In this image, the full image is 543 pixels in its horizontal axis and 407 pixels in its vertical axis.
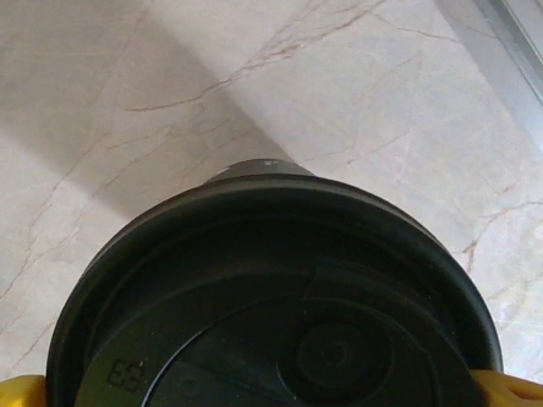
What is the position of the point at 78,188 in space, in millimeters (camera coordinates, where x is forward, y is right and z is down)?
(191, -78, -6)

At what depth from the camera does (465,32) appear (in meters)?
0.187

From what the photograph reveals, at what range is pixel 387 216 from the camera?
0.085 m

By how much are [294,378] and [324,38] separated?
13.6 centimetres

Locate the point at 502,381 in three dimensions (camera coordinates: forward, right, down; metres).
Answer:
(0.084, 0.040, 0.031)

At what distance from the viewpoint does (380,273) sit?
0.078 metres

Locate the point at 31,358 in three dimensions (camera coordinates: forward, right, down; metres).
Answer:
(0.212, -0.110, 0.071)

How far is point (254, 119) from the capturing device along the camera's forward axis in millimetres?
186

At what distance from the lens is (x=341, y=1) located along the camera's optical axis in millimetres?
176

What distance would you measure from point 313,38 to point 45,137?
110mm

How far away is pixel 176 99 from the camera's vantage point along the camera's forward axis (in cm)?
18.3

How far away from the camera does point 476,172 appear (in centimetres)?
19.4

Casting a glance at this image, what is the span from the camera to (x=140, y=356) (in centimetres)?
7.5

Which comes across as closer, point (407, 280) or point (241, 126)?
point (407, 280)

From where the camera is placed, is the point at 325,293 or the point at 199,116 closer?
the point at 325,293

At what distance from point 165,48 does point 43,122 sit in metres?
0.057

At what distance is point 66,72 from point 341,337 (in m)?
0.154

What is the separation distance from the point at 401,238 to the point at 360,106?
10.9 centimetres

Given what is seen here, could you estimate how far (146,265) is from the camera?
8.6 cm

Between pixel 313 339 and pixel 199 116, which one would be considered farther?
pixel 199 116

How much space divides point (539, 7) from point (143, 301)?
0.196 meters
